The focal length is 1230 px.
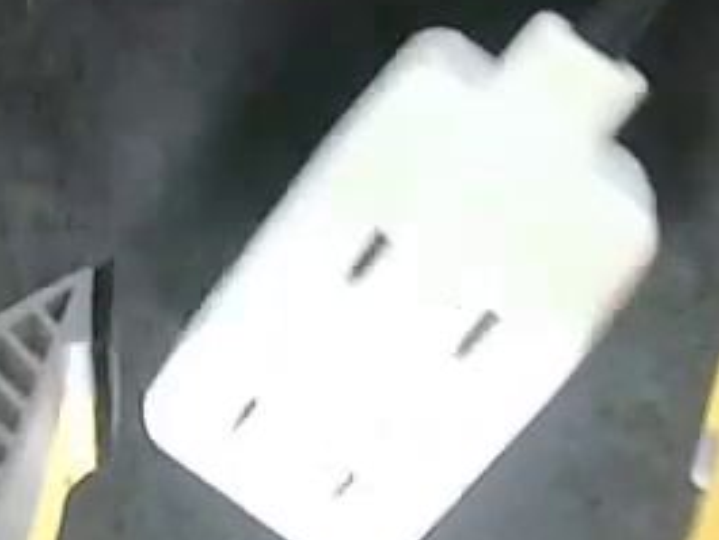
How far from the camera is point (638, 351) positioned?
148mm

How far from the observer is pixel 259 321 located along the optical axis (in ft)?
0.41

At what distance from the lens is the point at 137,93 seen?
0.437 feet

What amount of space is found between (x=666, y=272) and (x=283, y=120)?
0.04m

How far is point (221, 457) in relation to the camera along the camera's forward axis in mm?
130

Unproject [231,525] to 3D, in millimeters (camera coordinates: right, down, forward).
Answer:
(-16, 32, 160)

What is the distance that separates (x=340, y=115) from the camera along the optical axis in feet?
0.44

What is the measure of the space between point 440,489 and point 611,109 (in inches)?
1.66

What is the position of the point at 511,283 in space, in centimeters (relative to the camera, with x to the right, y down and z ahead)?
(1.4, 0.1, 12.2)

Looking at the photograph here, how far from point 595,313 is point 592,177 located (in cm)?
1.3

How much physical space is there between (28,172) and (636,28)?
6.8 cm

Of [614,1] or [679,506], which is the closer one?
[614,1]

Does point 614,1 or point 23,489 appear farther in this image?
point 614,1

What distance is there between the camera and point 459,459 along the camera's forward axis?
130 millimetres

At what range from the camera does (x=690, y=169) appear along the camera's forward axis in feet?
0.45

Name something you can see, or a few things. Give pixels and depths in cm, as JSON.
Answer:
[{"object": "white outlet block", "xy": [378, 354], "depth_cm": 12.5}]

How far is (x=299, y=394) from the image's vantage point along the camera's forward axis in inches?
5.02

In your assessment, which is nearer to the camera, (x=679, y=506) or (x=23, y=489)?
(x=23, y=489)
